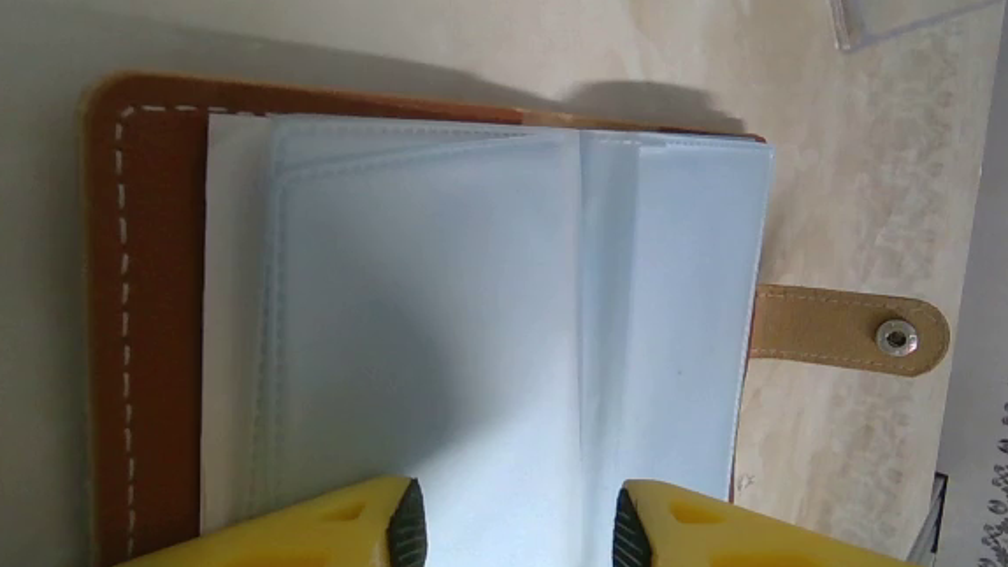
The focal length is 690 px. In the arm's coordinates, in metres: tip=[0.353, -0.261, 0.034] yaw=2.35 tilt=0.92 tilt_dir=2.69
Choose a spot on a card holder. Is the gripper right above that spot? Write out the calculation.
Card holder: pixel (438, 341)
Where the gripper would land: (467, 489)
Gap right in the picture ≈ -0.007 m
Gap up in the picture ≈ 0.023 m
Picture right, in the arm's axes = (cos(yaw), sin(yaw)) = (cos(2.35), sin(2.35)) = (-0.703, 0.711)
Picture up, in the arm's axes = (-sin(yaw), cos(yaw)) = (-0.711, -0.703)
Move = gap right × picture right + gap up × picture up = -0.007 × (-0.703, 0.711) + 0.023 × (-0.711, -0.703) = (-0.011, -0.021) m
Target = tip + move = (0.353, -0.261) + (-0.011, -0.021) = (0.342, -0.282) m
Length of the move = √((-0.011)² + (-0.021)²) = 0.024 m
Lined up (within 0.02 m)? 0.024 ≥ 0.02, so no
